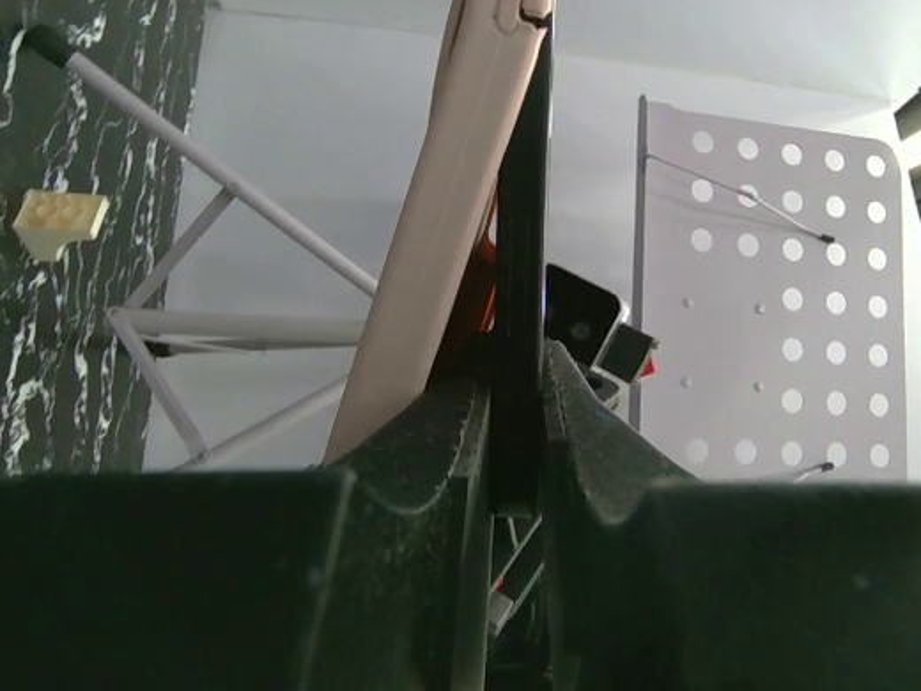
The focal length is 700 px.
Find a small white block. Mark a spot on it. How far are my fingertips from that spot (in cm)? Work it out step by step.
Where the fingertips would meet: pixel (516, 356), depth ~ 14.9 cm
Small white block: pixel (52, 220), depth ~ 45.7 cm
Ahead = object depth - fingertip depth = 45.7 - 14.9 = 30.8 cm
Right of the fingertips ~ -31.4 cm
Down from the fingertips ~ -5.2 cm
Straight-line distance = sqrt(ahead**2 + right**2 + down**2) = sqrt(30.8**2 + (-31.4)**2 + (-5.2)**2) = 44.3 cm
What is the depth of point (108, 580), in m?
0.030
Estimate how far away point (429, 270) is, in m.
0.112
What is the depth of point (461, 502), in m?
0.076
